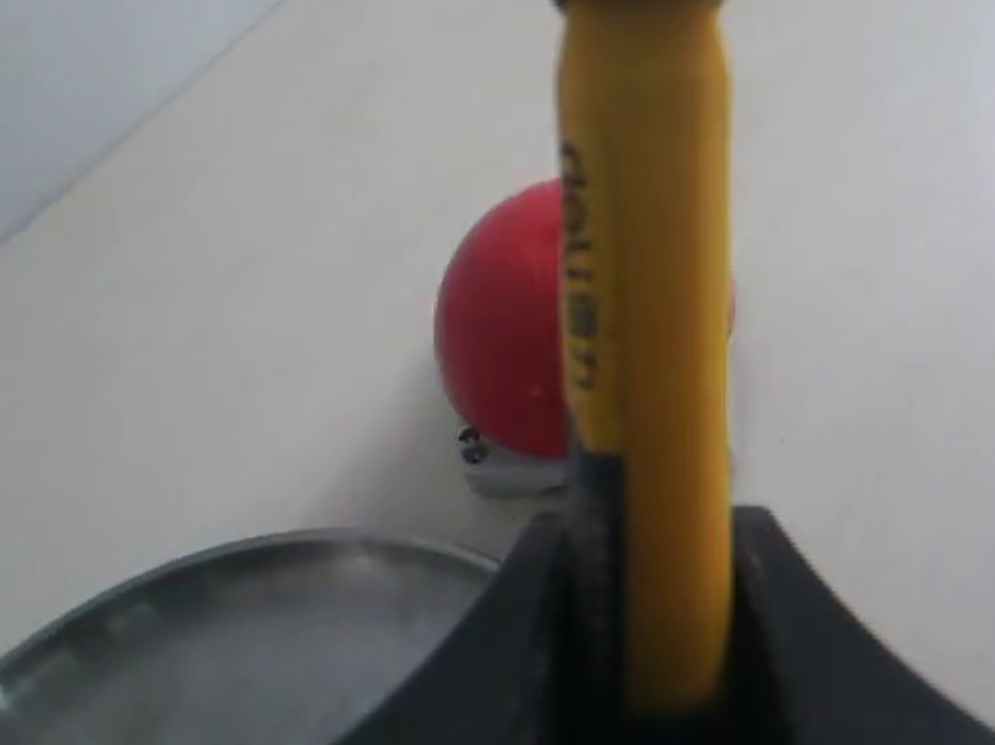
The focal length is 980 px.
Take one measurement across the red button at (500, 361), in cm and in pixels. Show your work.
Real size ≈ 8.7 cm
Edge pixels: (495, 208), (505, 495)
Size in the image = √((505 - 495)² + (495 - 208)²) = 287 px
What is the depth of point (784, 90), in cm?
38.5
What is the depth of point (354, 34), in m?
0.44
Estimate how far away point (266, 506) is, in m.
0.32
